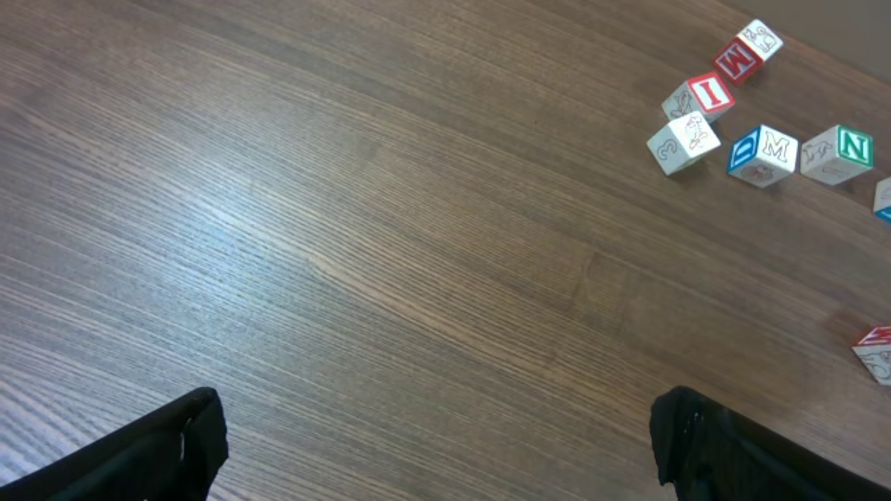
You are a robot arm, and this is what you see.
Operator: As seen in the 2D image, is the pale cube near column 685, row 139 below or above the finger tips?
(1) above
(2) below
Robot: 1
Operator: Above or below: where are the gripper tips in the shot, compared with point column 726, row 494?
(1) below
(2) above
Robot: 2
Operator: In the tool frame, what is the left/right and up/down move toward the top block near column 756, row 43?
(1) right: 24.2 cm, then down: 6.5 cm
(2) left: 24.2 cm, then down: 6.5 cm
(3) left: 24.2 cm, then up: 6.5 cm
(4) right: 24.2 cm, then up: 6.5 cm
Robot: 4
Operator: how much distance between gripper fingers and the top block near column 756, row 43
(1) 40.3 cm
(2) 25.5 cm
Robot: 1
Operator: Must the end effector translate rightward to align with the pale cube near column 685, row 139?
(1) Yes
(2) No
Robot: 1
